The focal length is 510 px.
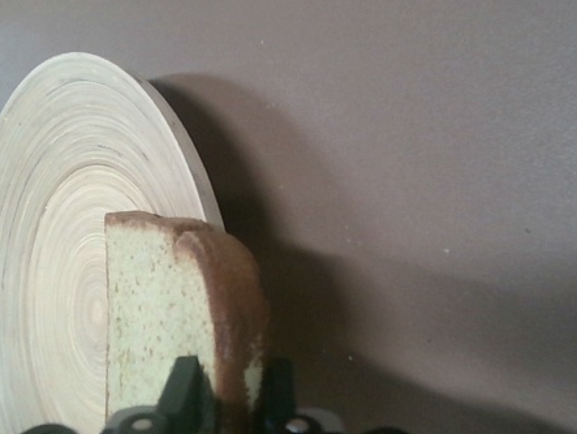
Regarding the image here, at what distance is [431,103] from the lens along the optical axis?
17.7 cm

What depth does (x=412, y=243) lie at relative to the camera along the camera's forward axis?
18.1 centimetres

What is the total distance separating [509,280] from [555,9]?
0.08 metres

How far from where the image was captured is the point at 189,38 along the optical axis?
26.6cm

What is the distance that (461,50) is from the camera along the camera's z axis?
0.17 m

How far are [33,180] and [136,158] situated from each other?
0.379 feet

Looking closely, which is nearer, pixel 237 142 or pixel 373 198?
pixel 373 198

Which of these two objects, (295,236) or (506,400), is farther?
(295,236)

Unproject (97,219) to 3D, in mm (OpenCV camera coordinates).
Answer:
(-116, 2, 301)

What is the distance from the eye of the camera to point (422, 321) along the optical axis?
178 millimetres

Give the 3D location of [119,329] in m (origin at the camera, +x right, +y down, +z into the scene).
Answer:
(-0.074, 0.049, 0.218)

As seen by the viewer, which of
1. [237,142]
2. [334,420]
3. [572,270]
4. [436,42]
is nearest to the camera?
[334,420]

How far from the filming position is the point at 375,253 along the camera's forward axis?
190mm

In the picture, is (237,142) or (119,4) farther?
(119,4)

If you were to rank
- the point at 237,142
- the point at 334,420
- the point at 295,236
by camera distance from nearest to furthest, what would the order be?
the point at 334,420 → the point at 295,236 → the point at 237,142

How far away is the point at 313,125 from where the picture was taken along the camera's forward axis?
0.691 ft

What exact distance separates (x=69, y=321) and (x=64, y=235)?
0.06 meters

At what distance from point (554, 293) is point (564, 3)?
0.283ft

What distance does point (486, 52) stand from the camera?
0.17m

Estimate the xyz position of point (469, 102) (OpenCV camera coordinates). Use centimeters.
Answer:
(6.0, -3.8, 16.9)

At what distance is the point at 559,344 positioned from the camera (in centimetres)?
15.0

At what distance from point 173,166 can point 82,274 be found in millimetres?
136

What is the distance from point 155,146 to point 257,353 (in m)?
0.12
